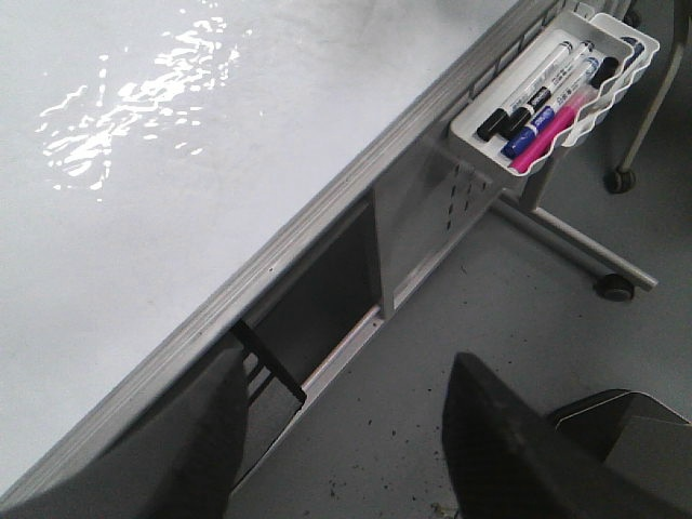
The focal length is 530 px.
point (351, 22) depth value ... 30.2 cm
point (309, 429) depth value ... 105.1 cm
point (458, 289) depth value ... 116.0 cm
